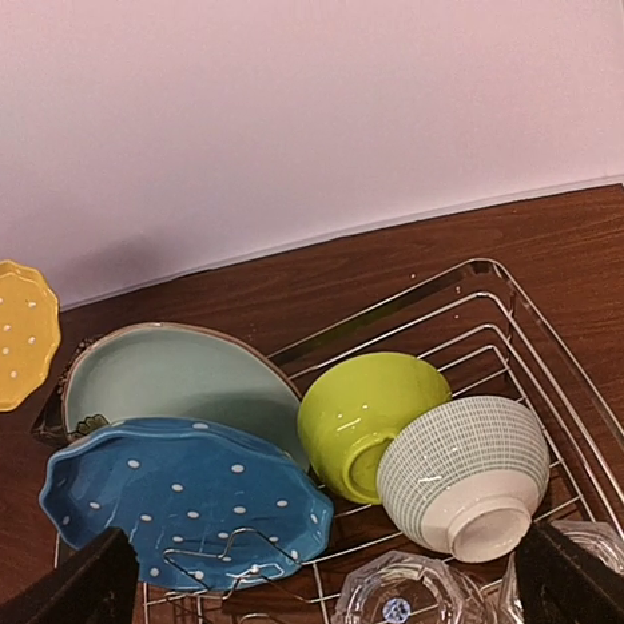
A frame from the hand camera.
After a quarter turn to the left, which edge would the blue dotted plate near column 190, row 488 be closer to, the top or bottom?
Bottom
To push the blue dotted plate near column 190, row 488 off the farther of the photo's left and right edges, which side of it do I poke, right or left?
Left
